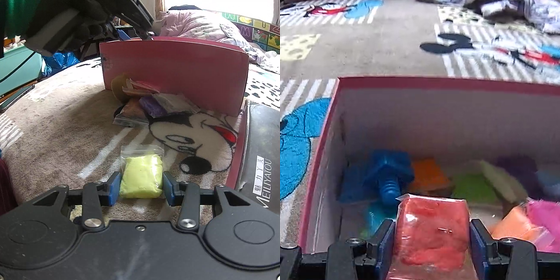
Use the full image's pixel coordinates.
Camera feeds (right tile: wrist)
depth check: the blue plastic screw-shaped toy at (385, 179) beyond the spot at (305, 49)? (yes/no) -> no
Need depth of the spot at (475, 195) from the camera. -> 26.1 centimetres
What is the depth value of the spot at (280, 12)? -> 80.7 centimetres
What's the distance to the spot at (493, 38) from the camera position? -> 66.2 centimetres
